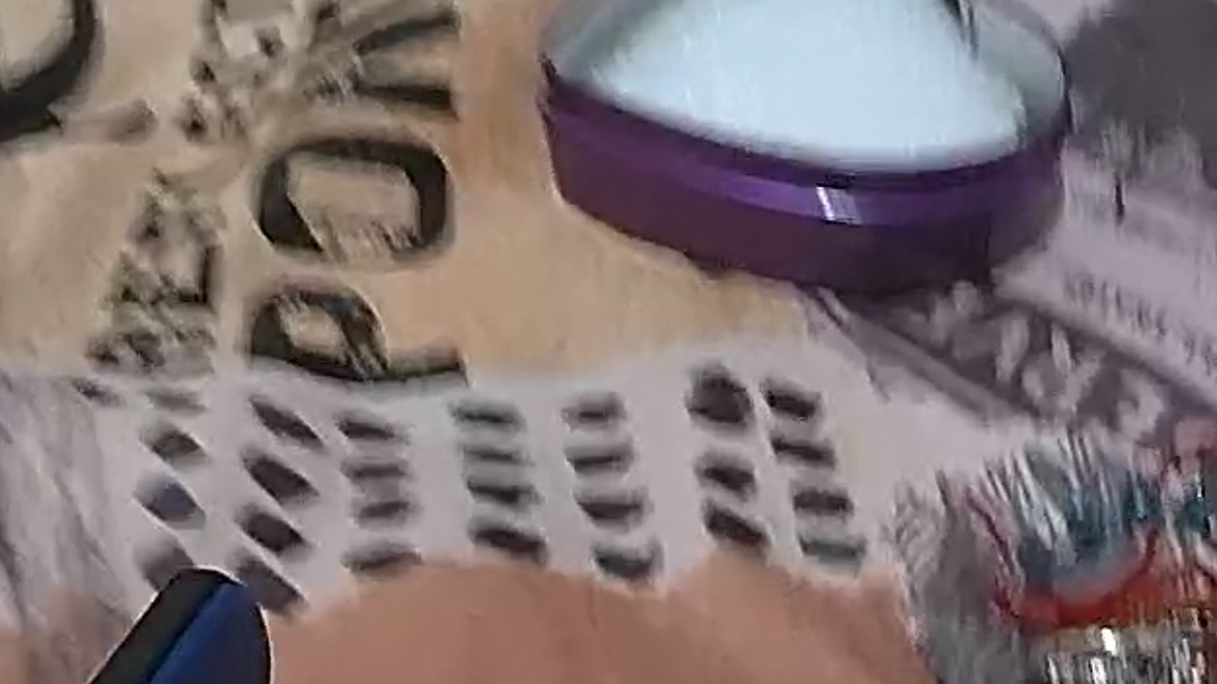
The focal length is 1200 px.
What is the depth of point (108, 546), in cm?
15.0
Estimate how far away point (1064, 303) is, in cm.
22.0
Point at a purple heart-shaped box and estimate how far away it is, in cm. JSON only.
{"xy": [832, 225], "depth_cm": 21.4}
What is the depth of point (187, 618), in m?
0.099
